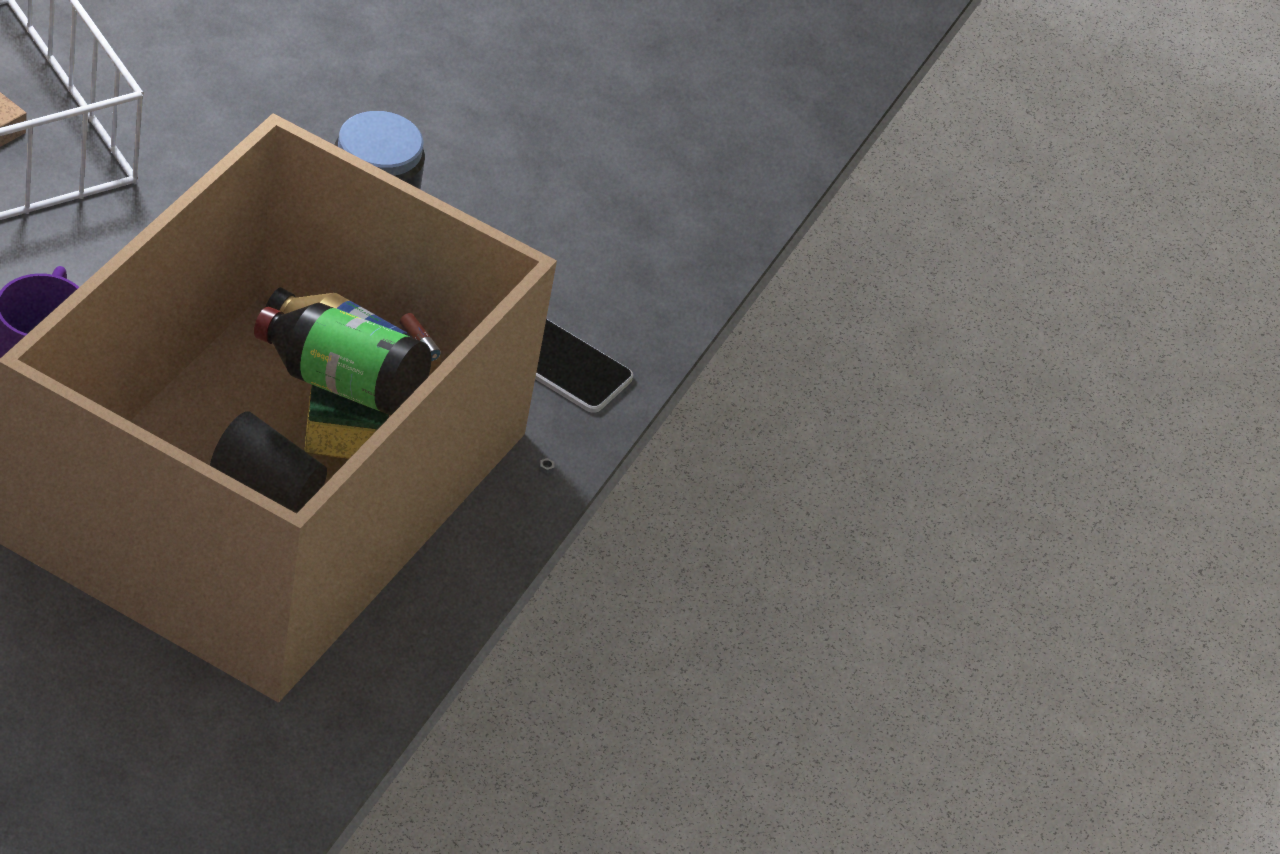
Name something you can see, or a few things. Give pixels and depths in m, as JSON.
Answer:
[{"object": "bottle", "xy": [346, 354], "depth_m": 3.101}]

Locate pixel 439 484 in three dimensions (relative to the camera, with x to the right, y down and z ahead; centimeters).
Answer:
(-17.5, 5.0, 315.9)

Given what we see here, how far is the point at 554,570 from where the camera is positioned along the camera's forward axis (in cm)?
406.0

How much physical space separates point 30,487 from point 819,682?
1.21 m

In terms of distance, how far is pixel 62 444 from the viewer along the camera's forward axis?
2994 millimetres

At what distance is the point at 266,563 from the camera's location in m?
2.94

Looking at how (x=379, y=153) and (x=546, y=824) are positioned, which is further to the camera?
(x=546, y=824)

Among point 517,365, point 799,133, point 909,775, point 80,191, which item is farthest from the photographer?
point 909,775

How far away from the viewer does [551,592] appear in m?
4.04

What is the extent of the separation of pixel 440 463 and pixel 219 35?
70.3 centimetres

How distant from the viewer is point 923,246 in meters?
4.53

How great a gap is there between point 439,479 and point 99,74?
2.213 feet

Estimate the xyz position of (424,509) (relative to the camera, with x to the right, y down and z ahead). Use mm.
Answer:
(-188, 72, 3155)

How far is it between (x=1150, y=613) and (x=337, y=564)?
1.42 metres

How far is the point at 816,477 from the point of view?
13.855 feet

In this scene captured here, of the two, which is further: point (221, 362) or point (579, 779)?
point (579, 779)

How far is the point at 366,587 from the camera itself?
3.11m

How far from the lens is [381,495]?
303.4 cm
